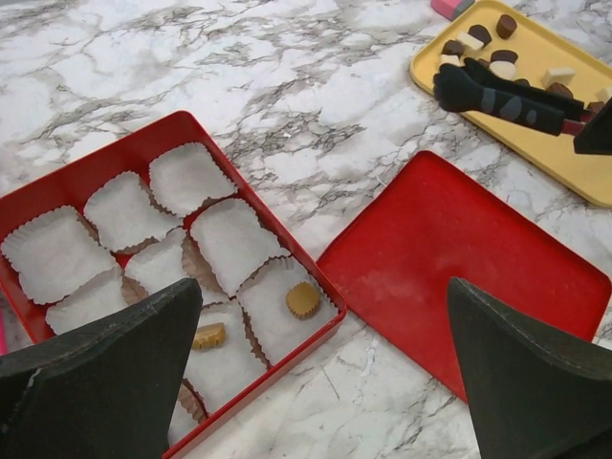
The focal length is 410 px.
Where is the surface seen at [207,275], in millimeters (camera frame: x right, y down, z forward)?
(-87, 42, 379)

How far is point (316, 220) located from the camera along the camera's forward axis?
1.396 ft

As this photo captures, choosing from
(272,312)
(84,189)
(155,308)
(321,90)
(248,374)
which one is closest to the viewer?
(155,308)

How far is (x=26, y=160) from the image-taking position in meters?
0.443

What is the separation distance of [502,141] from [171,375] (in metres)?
0.467

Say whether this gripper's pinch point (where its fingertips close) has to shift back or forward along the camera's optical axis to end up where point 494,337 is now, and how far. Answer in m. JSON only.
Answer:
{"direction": "back", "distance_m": 0.050}

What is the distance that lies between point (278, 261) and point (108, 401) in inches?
11.58

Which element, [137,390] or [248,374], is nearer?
[137,390]

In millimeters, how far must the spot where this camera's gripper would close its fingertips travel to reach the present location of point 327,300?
230

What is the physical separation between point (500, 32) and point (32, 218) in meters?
0.604

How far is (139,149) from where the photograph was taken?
408 mm

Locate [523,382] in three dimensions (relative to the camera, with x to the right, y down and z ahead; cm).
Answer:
(4.6, 3.2, 8.4)

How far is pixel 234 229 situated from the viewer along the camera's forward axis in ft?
1.296

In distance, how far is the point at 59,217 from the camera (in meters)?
0.401

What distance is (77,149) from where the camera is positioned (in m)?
0.451

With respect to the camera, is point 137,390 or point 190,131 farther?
point 190,131

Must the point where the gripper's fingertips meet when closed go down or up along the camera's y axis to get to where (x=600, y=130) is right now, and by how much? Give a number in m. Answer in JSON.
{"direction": "up", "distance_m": 0.088}

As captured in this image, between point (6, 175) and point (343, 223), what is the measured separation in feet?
1.110

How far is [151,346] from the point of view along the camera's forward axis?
0.113 meters

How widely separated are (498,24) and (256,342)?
1.743 ft

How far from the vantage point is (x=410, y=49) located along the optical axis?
543 mm

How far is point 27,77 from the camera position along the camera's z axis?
1.608 ft

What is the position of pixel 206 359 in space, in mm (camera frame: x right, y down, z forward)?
(-84, 110, 357)

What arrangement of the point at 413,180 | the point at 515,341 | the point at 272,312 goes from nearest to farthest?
the point at 515,341, the point at 272,312, the point at 413,180

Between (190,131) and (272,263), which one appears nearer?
(272,263)

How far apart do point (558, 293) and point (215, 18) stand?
525mm

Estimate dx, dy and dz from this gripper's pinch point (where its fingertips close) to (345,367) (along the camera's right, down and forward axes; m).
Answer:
(0.029, 0.101, 0.213)
